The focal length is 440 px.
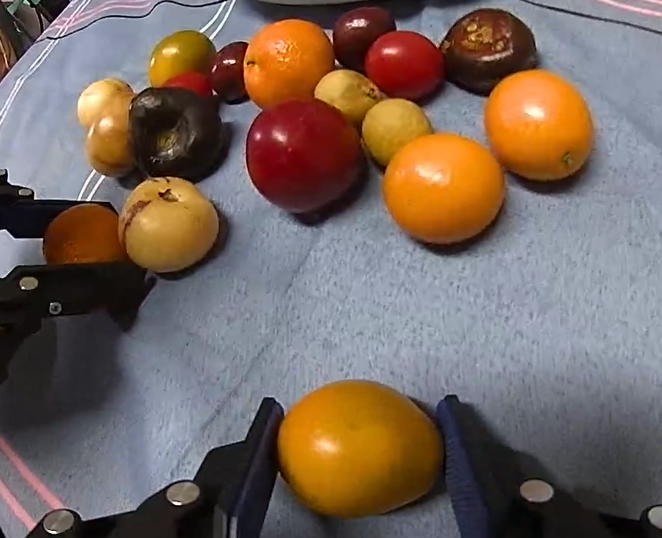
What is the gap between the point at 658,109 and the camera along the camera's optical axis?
13.3 centimetres

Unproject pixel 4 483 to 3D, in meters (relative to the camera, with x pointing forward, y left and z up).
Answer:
(0.151, 0.162, -0.100)

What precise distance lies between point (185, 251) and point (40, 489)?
0.414ft

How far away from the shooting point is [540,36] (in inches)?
6.56

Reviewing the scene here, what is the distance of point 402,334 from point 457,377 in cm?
2.2

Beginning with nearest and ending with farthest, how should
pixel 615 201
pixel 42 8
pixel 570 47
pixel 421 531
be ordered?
pixel 421 531 < pixel 615 201 < pixel 570 47 < pixel 42 8

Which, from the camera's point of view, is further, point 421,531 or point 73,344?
point 73,344

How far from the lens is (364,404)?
9.8 centimetres

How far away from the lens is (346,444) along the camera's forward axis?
3.59 inches

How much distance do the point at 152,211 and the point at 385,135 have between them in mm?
86

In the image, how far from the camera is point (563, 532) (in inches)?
2.22

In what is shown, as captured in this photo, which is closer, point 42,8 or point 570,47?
point 570,47

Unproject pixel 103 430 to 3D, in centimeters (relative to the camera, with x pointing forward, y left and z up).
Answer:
(14.8, 9.1, -6.1)

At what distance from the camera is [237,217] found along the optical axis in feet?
0.57

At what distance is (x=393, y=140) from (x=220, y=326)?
0.290ft

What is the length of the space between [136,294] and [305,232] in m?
0.07

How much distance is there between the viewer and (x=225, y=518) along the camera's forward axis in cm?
7.0

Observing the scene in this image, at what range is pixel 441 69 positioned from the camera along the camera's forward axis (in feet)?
0.53

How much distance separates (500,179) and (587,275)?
4.0cm

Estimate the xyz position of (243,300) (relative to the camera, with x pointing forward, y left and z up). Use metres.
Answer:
(0.155, 0.031, -0.011)

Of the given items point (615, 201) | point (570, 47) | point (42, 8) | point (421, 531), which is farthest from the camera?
point (42, 8)

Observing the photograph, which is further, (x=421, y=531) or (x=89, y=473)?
(x=89, y=473)

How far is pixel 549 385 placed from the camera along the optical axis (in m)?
0.11
